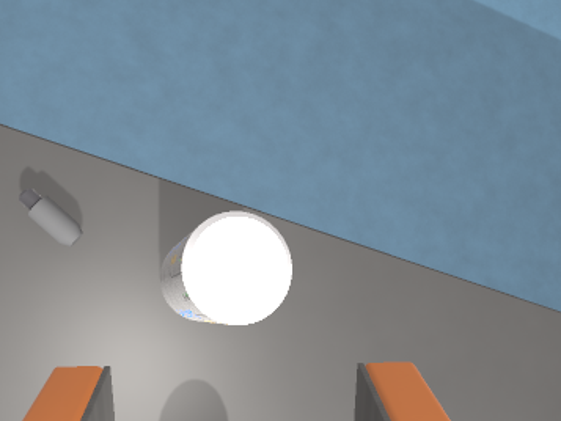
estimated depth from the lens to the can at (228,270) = 0.30 m
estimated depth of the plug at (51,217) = 0.36 m
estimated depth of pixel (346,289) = 0.45 m
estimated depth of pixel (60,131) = 1.12 m
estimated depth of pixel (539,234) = 1.49 m
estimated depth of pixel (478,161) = 1.47 m
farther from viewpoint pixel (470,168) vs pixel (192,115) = pixel (470,168)
